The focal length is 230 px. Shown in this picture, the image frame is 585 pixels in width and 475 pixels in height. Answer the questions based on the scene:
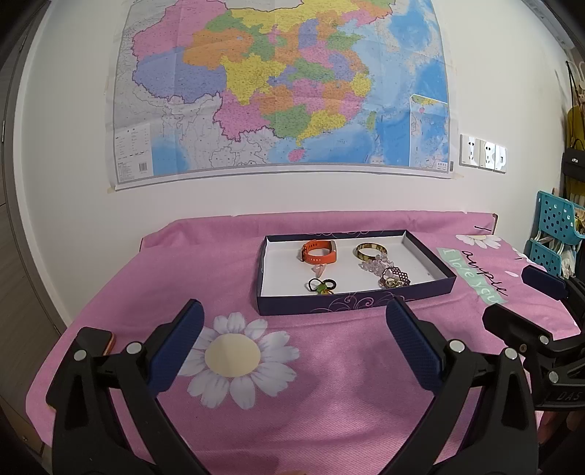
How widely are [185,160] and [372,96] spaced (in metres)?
0.456

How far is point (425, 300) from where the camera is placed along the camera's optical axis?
27.9cm

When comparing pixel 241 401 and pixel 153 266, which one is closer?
pixel 241 401

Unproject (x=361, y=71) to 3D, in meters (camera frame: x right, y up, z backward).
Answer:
(0.152, 0.371, -0.392)

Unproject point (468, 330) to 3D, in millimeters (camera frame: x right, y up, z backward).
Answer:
(230, -124, -210)

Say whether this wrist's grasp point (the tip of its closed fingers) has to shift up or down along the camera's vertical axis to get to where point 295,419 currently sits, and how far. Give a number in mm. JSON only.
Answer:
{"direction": "down", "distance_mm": 123}

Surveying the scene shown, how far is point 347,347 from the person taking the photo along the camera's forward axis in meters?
0.224

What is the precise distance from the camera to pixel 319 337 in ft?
0.791

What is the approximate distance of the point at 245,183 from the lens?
49.2 cm

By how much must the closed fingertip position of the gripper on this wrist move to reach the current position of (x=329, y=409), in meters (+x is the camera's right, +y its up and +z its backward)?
(0.032, -0.120, -0.023)

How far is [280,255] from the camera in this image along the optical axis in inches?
16.44

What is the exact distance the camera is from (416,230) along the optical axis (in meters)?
0.517

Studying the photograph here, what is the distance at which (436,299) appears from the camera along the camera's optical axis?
0.912ft

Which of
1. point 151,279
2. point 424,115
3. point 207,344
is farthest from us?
point 424,115

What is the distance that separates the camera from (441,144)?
18.12 inches

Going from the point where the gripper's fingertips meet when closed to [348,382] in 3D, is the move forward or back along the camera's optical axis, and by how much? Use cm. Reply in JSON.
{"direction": "forward", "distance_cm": 5.0}

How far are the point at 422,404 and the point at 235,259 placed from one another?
0.374m

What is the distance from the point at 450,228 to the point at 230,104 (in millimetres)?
643

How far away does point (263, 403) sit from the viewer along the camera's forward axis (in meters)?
0.161

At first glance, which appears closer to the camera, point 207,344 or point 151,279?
point 207,344

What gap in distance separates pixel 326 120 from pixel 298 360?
451 mm

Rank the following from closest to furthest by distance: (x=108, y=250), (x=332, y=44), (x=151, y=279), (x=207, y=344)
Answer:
(x=207, y=344)
(x=151, y=279)
(x=332, y=44)
(x=108, y=250)

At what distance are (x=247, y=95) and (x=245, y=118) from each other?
5.4 centimetres

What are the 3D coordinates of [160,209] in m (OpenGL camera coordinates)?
(-0.345, 0.067, -0.505)

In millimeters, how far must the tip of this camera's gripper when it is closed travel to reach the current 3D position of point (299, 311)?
157

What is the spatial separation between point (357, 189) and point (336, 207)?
6.6 centimetres

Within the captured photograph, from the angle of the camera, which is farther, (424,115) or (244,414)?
(424,115)
